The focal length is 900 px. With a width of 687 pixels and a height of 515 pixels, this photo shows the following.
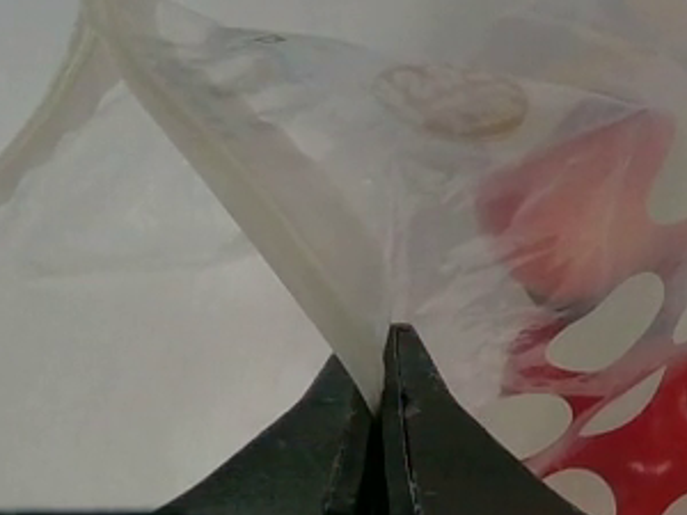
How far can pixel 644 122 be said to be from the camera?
303 mm

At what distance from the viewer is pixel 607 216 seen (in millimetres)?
292

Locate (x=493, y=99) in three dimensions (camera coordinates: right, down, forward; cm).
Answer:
(5.2, -5.5, 30.8)

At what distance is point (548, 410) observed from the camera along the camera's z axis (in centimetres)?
28.7

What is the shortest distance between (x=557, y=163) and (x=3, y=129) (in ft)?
0.93

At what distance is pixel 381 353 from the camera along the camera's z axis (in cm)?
12.8

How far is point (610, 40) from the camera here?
0.32 m

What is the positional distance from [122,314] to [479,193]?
0.18 meters

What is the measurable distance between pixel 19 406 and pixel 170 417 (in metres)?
0.07

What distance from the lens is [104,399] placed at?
39.7 cm

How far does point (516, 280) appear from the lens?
0.949ft

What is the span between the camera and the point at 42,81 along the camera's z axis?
43.6cm

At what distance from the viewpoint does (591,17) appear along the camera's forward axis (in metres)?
0.33

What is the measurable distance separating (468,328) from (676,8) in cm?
14.1

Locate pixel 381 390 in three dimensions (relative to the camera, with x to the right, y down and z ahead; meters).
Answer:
(0.005, 0.017, 0.113)

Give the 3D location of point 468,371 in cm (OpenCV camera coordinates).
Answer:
(4.1, 3.7, 29.0)
